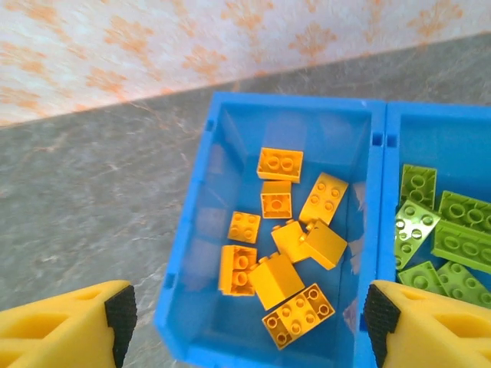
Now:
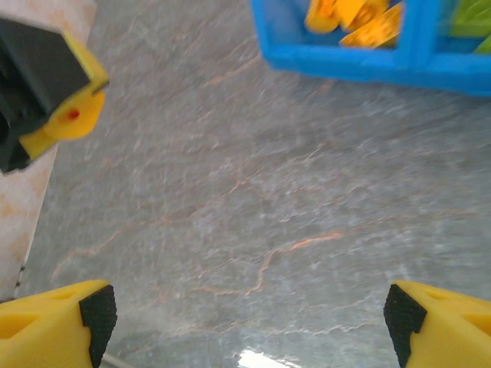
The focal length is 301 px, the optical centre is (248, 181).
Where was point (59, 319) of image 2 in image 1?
on the gripper
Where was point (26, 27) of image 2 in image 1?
moved
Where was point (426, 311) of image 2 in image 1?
on the gripper
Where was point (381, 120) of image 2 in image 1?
out of view
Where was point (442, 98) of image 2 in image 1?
out of view
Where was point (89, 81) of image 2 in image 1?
moved
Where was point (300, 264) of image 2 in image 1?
out of view
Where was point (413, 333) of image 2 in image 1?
on the gripper
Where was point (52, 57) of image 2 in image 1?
out of view
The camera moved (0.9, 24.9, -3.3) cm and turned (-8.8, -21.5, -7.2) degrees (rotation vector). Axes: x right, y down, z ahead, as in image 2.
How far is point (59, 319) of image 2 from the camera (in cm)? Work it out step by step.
Match in image 1: it moves with the camera, so can't triangulate
Depth by eye: about 6.8 cm
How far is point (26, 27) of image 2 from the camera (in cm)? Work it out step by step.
Match in image 1: it moved, so can't triangulate
Depth by eye: about 18.0 cm
